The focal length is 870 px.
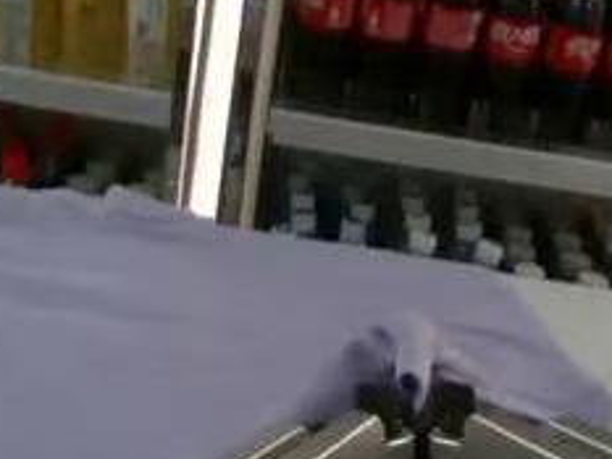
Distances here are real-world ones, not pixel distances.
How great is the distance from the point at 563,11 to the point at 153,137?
0.577 m

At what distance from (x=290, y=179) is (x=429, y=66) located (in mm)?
301

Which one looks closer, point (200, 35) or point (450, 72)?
point (200, 35)

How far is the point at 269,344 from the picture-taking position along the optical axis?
363 millimetres

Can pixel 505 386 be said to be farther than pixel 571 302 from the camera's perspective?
No

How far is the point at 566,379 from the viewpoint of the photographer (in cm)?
36.6

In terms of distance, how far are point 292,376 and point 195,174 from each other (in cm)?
57.9

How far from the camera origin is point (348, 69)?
0.987 meters

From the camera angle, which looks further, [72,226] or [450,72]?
[450,72]

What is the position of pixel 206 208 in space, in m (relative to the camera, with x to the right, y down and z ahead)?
(-0.100, -0.022, 0.917)

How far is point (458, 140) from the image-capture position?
966 millimetres

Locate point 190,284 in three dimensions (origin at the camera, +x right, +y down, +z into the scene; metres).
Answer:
(-0.051, 0.025, 0.403)

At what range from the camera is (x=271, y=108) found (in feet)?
3.205

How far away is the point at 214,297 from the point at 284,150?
868mm

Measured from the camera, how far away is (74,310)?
0.367 meters

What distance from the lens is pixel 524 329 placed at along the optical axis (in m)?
0.405

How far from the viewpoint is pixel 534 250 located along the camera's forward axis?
1.088m

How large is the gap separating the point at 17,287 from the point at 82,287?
0.086ft

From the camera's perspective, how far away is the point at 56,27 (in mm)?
990

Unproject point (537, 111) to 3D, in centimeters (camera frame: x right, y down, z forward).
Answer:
(26.9, -13.7, 98.5)

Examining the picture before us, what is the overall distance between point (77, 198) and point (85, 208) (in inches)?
0.45

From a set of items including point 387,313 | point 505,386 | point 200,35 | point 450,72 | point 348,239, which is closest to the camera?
point 505,386

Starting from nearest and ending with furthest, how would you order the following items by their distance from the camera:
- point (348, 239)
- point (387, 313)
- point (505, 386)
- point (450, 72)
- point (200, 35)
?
point (505, 386) < point (387, 313) < point (200, 35) < point (450, 72) < point (348, 239)
